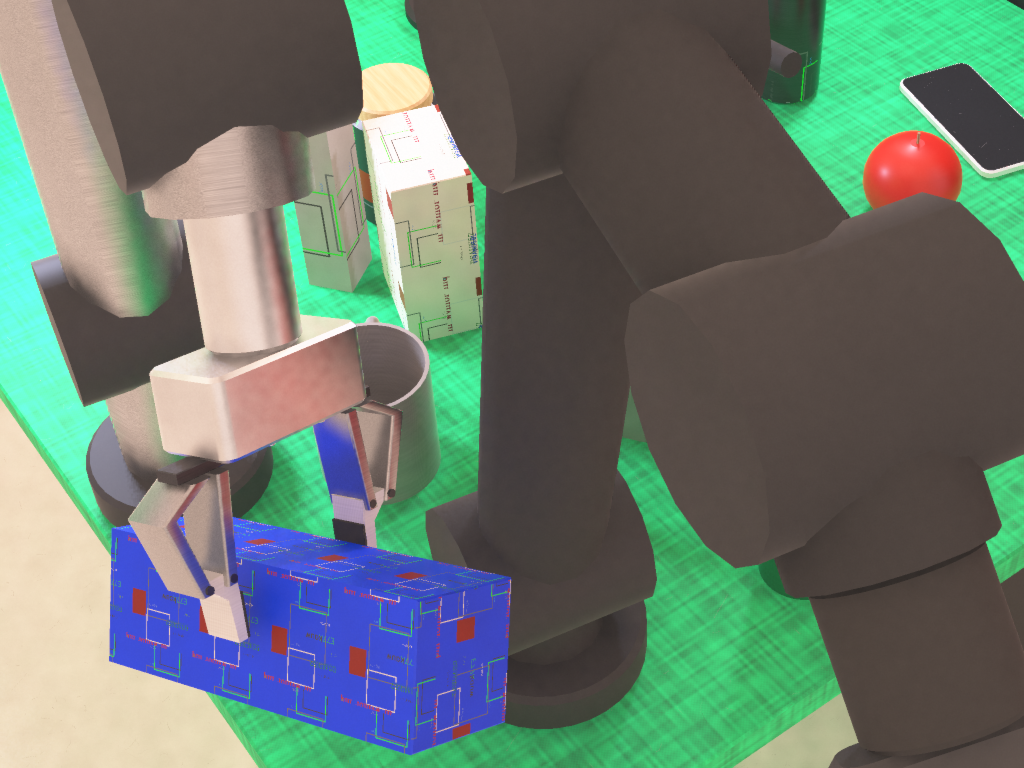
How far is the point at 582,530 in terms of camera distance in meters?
0.984

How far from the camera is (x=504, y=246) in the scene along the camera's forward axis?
783 mm

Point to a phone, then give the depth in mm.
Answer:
(970, 117), 1521 mm

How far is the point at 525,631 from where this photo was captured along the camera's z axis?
103.5cm

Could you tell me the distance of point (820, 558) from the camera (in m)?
0.587

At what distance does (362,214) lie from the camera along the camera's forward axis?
4.585 feet

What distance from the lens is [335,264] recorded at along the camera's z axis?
1393 mm

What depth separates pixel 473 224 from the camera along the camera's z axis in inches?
50.99

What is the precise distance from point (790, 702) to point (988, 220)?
52.5 cm

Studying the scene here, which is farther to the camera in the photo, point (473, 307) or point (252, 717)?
point (473, 307)

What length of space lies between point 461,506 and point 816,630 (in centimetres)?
27.4

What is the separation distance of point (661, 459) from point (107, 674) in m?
1.813

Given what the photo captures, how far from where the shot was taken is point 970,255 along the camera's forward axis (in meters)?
0.583

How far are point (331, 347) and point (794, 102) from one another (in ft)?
2.788

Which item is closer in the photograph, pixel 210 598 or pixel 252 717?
pixel 210 598

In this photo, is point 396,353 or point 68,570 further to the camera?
point 68,570

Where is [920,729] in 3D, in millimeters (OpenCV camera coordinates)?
(141, 120, 585)

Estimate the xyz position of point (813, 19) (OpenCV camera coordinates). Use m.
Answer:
(0.267, -0.323, 1.495)
